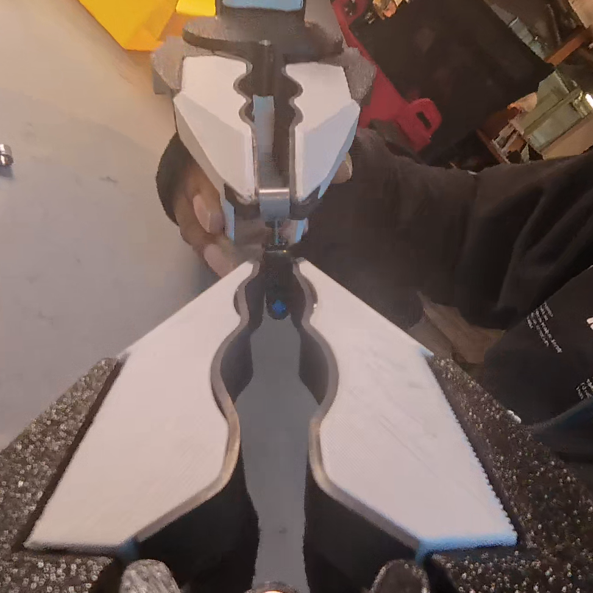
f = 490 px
Q: Looking at this photo, what's the depth of the surface at (462, 534)?
(1) 1.1 centimetres (2) 6.4 centimetres (3) 2.0 centimetres (4) 3.6 centimetres
A: 2
Q: how about the surface at (430, 559), is it farther than 8.5 centimetres from the camera
(1) Yes (2) No
A: 2
Q: Report the depth value at the surface at (364, 247).
(1) 37.6 centimetres (2) 22.0 centimetres (3) 12.9 centimetres (4) 7.6 centimetres
A: 1
Q: depth from camera for the surface at (294, 537)
(1) 31.8 centimetres (2) 20.7 centimetres
A: 2
